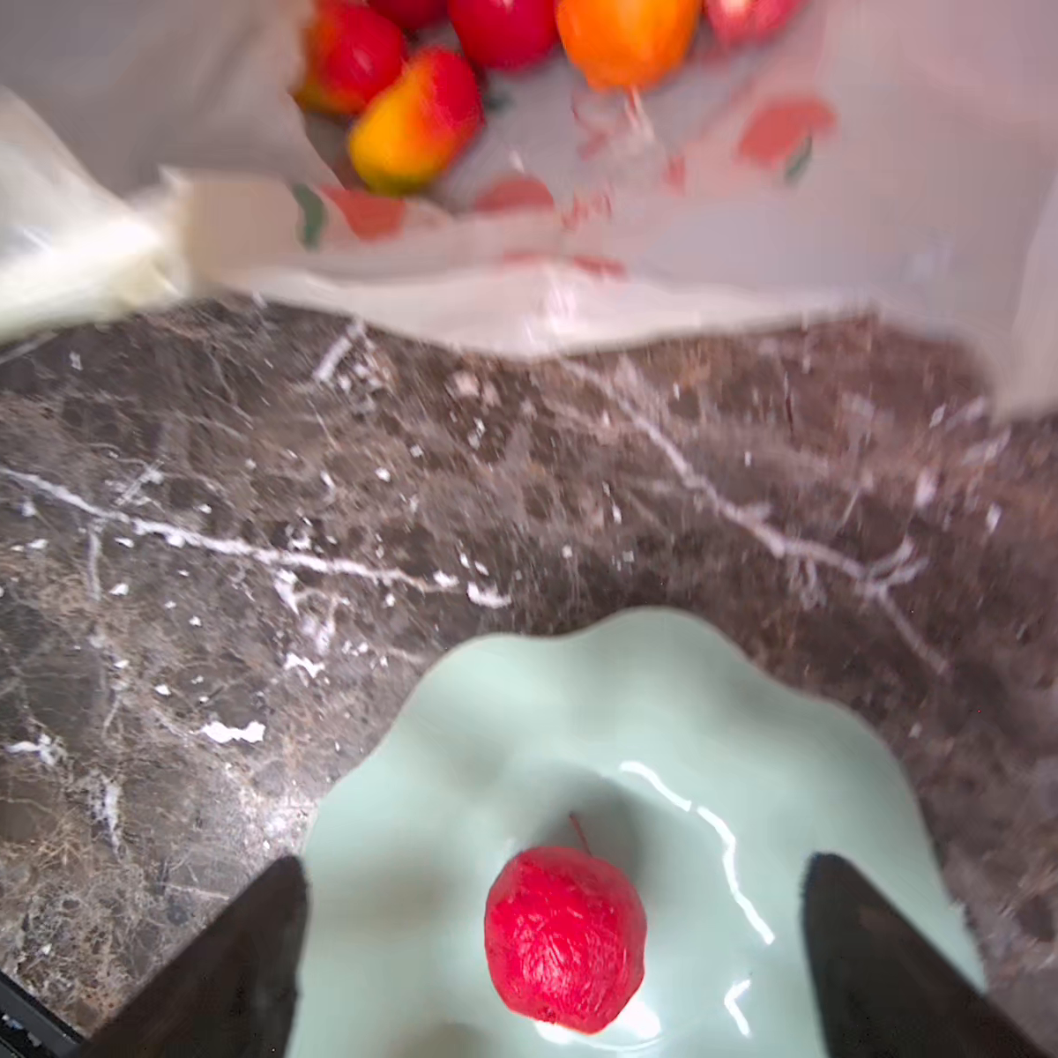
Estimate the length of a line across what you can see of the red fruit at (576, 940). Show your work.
Actual size ~ 5.6 cm
Opposite edges: (486, 915), (643, 959)
Size in the image = sqrt((643 - 486)**2 + (959 - 915)**2) = 163 px
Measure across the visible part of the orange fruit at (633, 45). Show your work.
Actual size ~ 6.4 cm
Opposite edges: (563, 45), (689, 45)
Size in the image = 689 - 563 = 126 px
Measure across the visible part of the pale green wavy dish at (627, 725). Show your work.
Actual size ~ 21.1 cm
Opposite edges: (311, 834), (927, 834)
Size in the image = 927 - 311 = 616 px
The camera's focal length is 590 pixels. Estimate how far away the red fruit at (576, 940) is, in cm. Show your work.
Depth = focal length * actual size / size in the image = 590 * 5.6 / 163 = 20.3 cm
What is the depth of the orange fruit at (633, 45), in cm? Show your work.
Depth = focal length * actual size / size in the image = 590 * 6.4 / 126 = 30.0 cm
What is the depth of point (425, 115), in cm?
29.6
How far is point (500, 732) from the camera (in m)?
0.231
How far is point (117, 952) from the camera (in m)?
0.271
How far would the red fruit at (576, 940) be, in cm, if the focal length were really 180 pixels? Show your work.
Depth = focal length * actual size / size in the image = 180 * 5.6 / 163 = 6.2 cm
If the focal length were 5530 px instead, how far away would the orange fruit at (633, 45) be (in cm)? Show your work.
Depth = focal length * actual size / size in the image = 5530 * 6.4 / 126 = 280.9 cm
